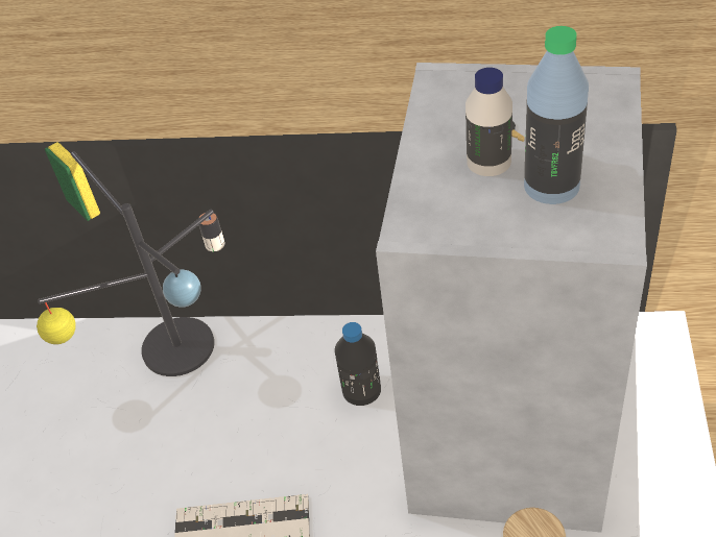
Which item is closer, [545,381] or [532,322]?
[532,322]

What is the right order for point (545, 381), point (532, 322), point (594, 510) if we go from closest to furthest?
point (532, 322) < point (545, 381) < point (594, 510)

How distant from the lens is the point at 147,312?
2253mm

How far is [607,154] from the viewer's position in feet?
3.682

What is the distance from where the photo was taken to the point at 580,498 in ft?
4.428

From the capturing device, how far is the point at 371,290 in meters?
2.144

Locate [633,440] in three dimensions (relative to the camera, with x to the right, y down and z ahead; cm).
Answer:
(42.3, 26.5, 150.6)

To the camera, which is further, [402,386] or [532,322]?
[402,386]

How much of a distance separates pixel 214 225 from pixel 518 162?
25.15 inches

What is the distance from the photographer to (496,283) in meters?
1.057

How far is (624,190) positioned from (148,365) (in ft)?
3.040

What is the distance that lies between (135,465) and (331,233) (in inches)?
26.31

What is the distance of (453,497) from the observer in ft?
4.608

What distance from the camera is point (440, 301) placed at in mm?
1095

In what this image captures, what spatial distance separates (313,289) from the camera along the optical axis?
2155mm

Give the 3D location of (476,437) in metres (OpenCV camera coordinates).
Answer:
(0.155, 0.221, 1.281)

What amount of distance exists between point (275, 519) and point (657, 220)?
3.194 feet

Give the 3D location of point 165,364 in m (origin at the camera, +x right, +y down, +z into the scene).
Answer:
(-0.328, 0.164, 1.685)

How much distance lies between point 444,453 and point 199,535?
0.404m

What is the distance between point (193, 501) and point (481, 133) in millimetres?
771

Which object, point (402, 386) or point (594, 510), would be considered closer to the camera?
point (402, 386)

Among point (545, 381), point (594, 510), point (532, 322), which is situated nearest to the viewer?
point (532, 322)

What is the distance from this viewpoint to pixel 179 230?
2.051 metres
